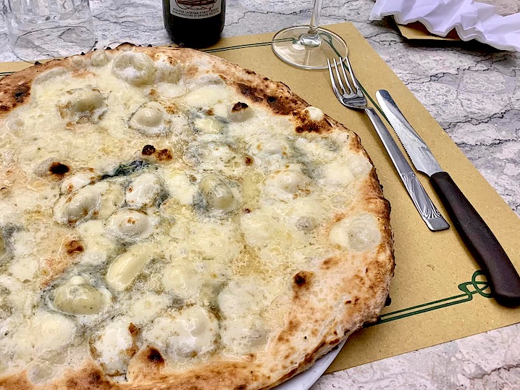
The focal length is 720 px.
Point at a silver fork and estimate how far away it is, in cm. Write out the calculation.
Location: (390, 146)
Endpoints: (329, 61), (442, 230)
Size in the image = √((442 − 329)² + (230 − 61)²) = 203 px
Actual size ≈ 16.0 cm
Depth = focal length × actual size / size in the image = 720 × 16.0 / 203 = 56.7 cm
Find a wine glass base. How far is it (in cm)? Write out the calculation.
Location: (307, 50)
Endpoints: (271, 44), (347, 51)
Size in the image = √((347 − 271)² + (51 − 44)²) = 76 px
Actual size ≈ 7.4 cm
Depth = focal length × actual size / size in the image = 720 × 7.4 / 76 = 70.1 cm
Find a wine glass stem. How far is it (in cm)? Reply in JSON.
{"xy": [317, 9], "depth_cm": 67.9}
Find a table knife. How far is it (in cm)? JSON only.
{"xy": [460, 212], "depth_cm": 52.7}
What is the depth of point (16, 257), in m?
0.476
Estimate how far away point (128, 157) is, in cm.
53.7
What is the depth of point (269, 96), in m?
0.582
